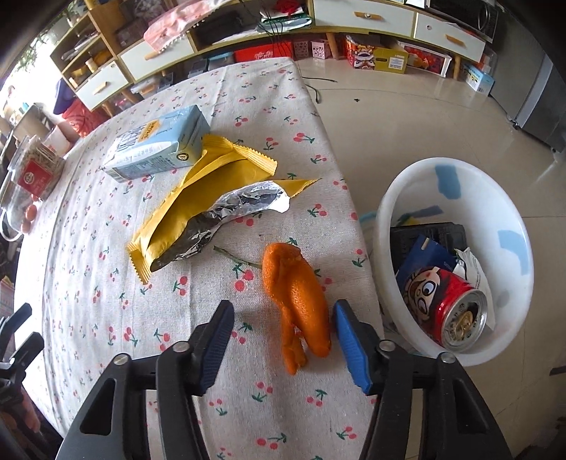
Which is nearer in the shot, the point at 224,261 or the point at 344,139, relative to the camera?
the point at 224,261

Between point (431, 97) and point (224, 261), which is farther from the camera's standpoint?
point (431, 97)

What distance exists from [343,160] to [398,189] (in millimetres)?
426

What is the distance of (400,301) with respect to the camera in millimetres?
129

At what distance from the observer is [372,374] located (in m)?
0.064

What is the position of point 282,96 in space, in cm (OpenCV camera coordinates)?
(-0.2, -16.9, 19.9)

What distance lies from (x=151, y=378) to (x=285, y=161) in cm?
16.5

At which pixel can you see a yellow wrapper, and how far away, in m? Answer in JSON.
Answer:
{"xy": [212, 191], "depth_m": 0.137}

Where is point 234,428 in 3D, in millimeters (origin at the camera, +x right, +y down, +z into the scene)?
(-32, 113, 101)

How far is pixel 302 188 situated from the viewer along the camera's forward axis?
0.114m

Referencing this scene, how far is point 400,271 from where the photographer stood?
0.622 feet

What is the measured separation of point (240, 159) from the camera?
5.67 inches

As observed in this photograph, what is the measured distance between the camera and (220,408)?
0.348ft

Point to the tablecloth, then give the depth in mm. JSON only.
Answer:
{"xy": [197, 312], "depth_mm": 129}

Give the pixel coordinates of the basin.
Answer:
(480, 221)

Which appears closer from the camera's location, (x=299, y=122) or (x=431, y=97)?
(x=299, y=122)

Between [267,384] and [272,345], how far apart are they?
0.025 m

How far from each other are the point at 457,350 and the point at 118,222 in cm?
31.7

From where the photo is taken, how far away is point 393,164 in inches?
20.09

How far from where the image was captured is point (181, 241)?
13.1cm

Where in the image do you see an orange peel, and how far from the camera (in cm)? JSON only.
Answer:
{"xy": [297, 304], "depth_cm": 11.1}

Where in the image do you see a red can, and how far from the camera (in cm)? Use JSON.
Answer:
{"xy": [449, 311], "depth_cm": 10.9}
